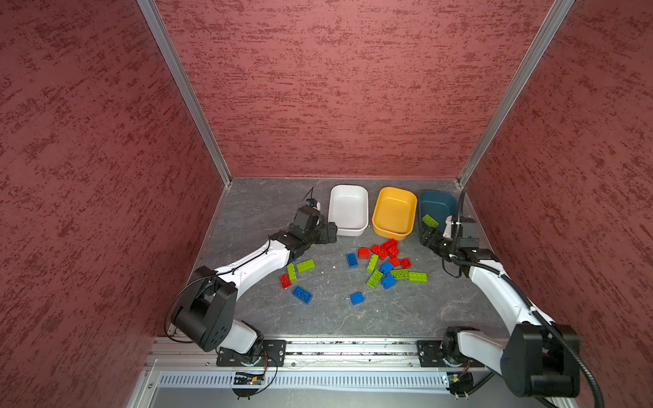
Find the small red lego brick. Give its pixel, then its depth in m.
(284, 280), 0.891 m
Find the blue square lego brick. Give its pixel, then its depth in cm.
(357, 298), 87.0 cm
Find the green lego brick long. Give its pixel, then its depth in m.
(302, 267), 0.923 m
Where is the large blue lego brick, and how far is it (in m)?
(302, 295), 0.859 m
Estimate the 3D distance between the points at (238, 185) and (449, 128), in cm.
100.6
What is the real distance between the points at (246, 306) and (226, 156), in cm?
69.5
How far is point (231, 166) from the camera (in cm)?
122.5
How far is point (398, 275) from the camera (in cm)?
90.7
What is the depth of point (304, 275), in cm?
91.7
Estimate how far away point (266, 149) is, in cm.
113.5
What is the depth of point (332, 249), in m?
0.99
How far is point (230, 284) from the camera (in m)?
0.45
